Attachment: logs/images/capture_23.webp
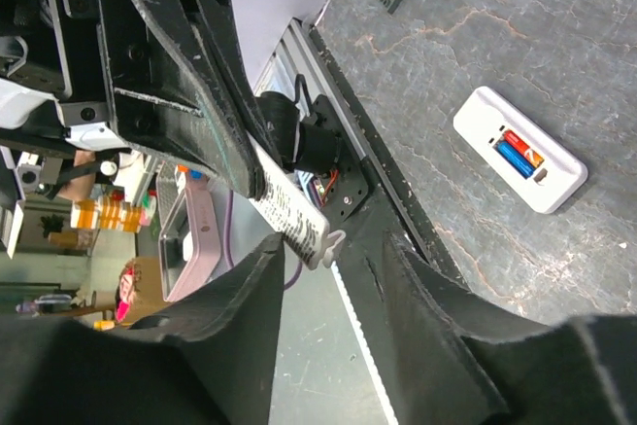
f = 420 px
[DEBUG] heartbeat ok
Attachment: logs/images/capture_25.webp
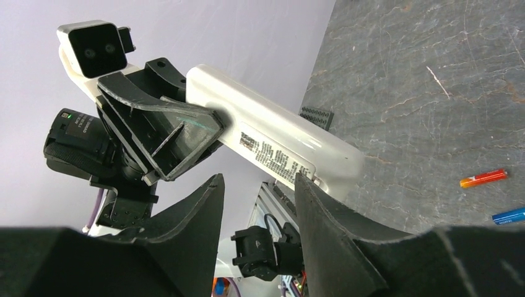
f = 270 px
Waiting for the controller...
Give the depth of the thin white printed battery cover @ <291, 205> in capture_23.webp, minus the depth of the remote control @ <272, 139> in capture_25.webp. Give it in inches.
-1.0 in
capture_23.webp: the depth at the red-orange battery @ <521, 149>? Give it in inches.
~13.6 in
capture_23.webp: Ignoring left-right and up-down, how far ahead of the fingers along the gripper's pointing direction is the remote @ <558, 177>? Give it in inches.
~5.0 in
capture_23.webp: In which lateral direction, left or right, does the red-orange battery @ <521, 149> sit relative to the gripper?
right
